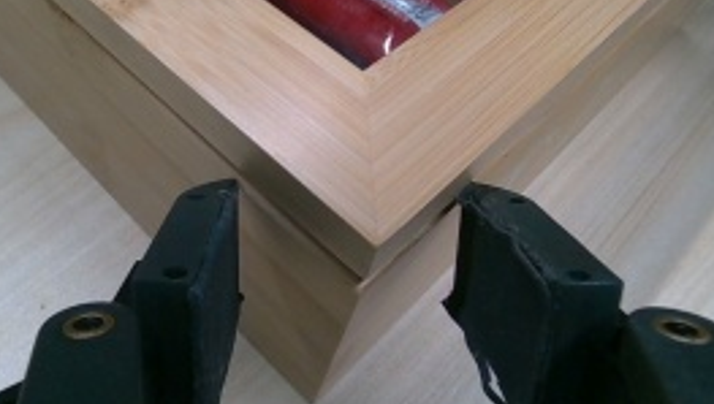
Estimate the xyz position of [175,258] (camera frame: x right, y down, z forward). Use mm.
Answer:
(-23, 7, 73)

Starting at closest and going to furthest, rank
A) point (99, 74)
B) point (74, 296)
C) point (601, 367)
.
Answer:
1. point (601, 367)
2. point (99, 74)
3. point (74, 296)

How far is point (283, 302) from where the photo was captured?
111 millimetres

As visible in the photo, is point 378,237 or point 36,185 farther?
point 36,185

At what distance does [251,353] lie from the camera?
0.520 feet

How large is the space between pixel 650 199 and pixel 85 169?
0.188 m

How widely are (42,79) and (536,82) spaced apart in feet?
0.441

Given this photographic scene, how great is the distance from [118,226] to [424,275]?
0.095 meters

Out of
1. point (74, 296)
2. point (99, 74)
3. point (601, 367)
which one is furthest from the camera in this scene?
point (74, 296)

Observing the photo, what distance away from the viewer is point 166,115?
96 millimetres

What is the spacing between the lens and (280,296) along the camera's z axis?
11.0 centimetres

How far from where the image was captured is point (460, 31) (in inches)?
3.74

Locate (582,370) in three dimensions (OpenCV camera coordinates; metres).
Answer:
(0.028, 0.021, 0.075)

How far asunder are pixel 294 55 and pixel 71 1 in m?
0.040

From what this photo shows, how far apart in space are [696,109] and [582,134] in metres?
0.053

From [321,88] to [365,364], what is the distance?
9.9 cm

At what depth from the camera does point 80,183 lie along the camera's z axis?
0.584 ft

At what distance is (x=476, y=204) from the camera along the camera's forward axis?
88 mm

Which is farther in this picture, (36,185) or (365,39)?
(36,185)

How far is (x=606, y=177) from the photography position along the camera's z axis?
0.212 metres

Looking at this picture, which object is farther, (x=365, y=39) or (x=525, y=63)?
(x=365, y=39)

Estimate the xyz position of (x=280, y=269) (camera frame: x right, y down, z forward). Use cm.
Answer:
(-1.3, 1.2, 10.0)

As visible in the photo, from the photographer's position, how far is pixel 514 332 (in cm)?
8.0
